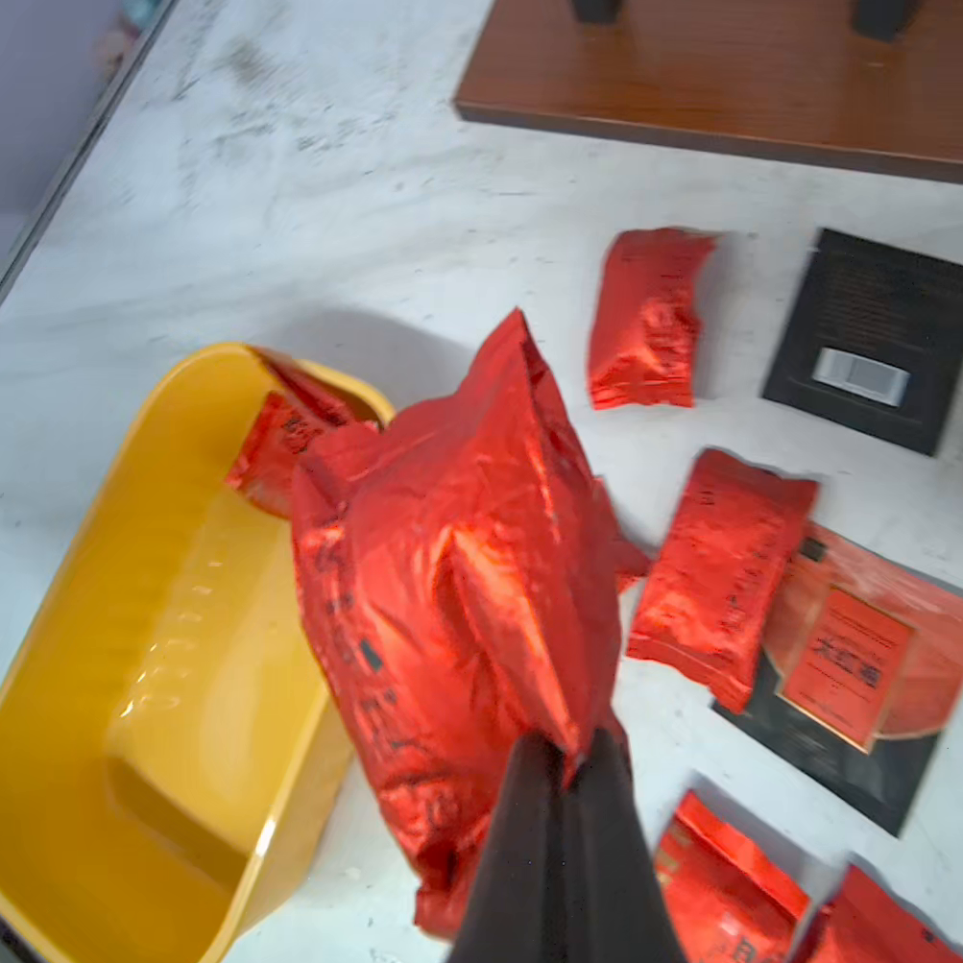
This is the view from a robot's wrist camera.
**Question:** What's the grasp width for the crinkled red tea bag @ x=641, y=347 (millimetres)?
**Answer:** 52 millimeters

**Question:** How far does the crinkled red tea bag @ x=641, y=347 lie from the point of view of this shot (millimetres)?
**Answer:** 309 millimeters

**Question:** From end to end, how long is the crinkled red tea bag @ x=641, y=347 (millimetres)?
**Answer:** 87 millimeters

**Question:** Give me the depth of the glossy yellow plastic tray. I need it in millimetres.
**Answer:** 340 millimeters

